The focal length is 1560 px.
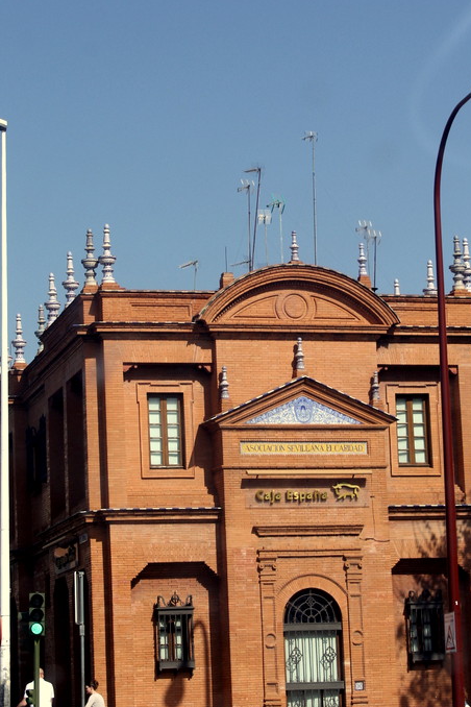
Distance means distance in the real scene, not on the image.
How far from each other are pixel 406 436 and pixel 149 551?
7.12 meters

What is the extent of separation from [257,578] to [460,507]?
541cm

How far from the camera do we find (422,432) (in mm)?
37571

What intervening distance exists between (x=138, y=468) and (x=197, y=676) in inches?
187

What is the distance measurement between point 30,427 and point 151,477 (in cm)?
774

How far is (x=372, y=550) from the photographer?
3557cm

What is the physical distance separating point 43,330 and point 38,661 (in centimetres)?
1470

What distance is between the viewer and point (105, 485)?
34649mm

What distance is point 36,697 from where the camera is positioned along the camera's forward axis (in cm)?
2908

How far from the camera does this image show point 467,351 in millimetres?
37864

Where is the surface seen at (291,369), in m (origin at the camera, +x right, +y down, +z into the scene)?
(1.29, 0.37, 36.05)

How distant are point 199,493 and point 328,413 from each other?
345 centimetres

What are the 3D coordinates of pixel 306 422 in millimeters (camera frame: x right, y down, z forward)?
(1612, 1566, 35291)

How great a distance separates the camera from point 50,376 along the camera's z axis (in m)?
38.9

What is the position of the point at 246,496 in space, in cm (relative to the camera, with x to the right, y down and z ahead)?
(24, 320, 3490)

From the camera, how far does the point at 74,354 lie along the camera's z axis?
36099mm

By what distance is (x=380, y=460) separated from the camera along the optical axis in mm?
35881

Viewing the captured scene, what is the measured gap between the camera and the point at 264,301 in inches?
1421
